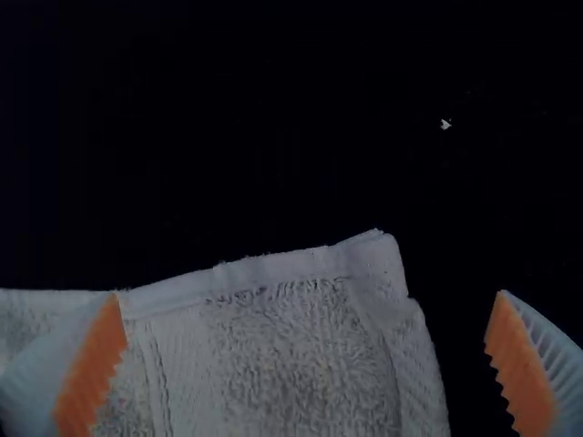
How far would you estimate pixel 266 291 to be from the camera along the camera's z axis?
131mm

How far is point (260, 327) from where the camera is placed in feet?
0.427

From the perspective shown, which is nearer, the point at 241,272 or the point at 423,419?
the point at 423,419

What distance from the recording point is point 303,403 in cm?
12.3

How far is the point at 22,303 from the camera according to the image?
0.525 ft

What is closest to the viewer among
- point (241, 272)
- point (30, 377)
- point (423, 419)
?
point (30, 377)

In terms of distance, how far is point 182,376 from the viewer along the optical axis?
5.42 inches

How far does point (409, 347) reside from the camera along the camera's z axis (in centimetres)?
11.5

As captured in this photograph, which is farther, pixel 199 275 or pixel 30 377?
pixel 199 275

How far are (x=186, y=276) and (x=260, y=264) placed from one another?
0.024 m

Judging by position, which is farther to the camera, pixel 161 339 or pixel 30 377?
pixel 161 339

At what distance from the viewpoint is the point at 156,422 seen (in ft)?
0.456

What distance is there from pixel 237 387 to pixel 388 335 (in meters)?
0.044

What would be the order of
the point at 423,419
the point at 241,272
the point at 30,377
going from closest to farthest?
the point at 30,377 < the point at 423,419 < the point at 241,272

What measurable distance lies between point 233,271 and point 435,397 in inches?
2.48

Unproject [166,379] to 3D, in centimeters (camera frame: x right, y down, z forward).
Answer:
(-3.9, 4.5, 14.0)

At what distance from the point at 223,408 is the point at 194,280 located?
3.7cm

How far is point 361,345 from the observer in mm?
120

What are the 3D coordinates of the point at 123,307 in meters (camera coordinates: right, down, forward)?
(-0.054, 0.025, 0.147)

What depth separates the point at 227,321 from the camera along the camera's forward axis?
0.134m

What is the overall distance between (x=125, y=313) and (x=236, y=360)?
0.041 metres

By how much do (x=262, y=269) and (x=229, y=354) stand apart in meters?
0.025

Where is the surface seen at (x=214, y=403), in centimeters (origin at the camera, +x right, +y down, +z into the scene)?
(-2.4, 5.0, 13.3)
